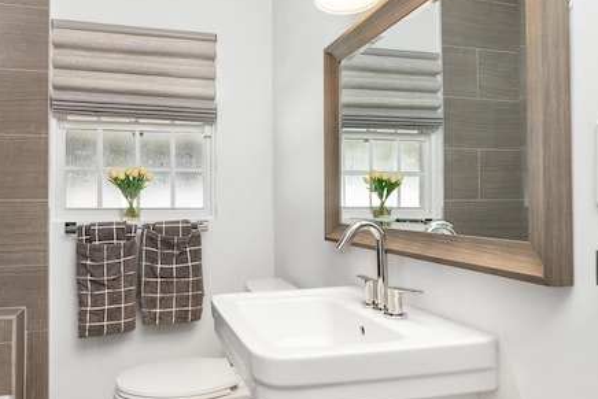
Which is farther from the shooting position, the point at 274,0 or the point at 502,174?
the point at 274,0

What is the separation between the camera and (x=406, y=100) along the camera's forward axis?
4.34ft

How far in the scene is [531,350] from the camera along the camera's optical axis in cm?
92

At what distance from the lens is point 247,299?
1.33 metres

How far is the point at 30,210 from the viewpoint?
2046mm

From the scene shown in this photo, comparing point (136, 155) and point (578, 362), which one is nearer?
point (578, 362)

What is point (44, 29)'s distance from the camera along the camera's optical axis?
6.82 feet

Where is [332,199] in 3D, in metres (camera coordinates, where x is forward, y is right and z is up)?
(1.72, 0.12, 0.00)

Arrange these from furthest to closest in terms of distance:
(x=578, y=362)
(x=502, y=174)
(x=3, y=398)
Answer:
(x=3, y=398) → (x=502, y=174) → (x=578, y=362)

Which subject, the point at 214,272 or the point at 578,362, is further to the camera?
the point at 214,272

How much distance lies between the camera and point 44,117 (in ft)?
6.80

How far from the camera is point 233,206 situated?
2.39m

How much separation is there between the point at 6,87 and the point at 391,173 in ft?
5.95

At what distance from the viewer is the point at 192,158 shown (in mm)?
2388

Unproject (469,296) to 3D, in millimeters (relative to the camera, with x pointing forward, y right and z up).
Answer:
(1077, 380, -220)

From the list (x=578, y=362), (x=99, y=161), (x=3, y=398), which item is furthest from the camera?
(x=99, y=161)

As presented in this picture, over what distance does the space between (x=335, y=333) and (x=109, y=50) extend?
1727 millimetres

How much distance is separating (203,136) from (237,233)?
1.79 feet

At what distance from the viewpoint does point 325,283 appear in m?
1.84

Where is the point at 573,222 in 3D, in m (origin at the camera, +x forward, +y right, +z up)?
(0.83, 0.46, -0.04)

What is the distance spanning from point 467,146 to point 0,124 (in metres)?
2.01

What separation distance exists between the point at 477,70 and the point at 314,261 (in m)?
1.08

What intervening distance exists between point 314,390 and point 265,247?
5.26ft
